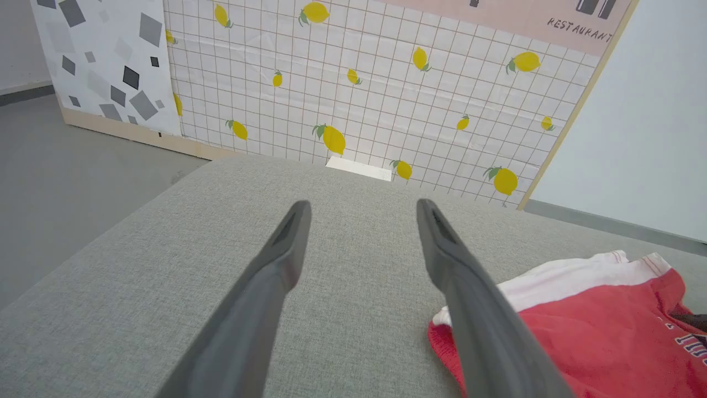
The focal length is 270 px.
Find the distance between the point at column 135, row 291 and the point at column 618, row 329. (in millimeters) 408 mm
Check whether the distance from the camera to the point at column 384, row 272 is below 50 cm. yes
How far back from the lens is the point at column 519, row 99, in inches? 30.9 in
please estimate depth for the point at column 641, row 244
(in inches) 16.0 in
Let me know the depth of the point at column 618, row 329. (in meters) 0.220 m
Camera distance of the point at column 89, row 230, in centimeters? 71.9 cm
